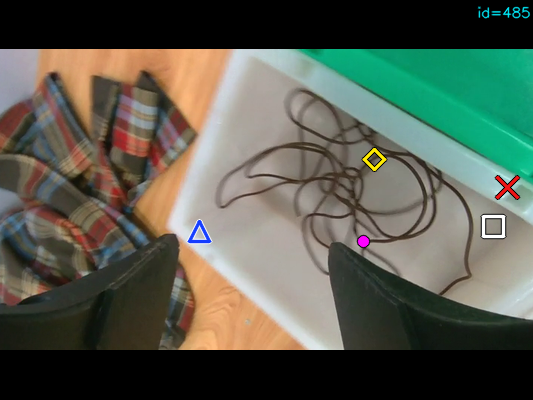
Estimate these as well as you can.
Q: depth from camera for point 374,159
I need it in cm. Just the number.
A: 19.3
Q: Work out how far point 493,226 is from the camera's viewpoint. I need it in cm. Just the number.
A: 17.6
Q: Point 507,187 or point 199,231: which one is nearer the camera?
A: point 507,187
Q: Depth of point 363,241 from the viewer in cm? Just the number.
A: 21.3
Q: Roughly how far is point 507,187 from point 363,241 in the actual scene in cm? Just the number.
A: 11.2
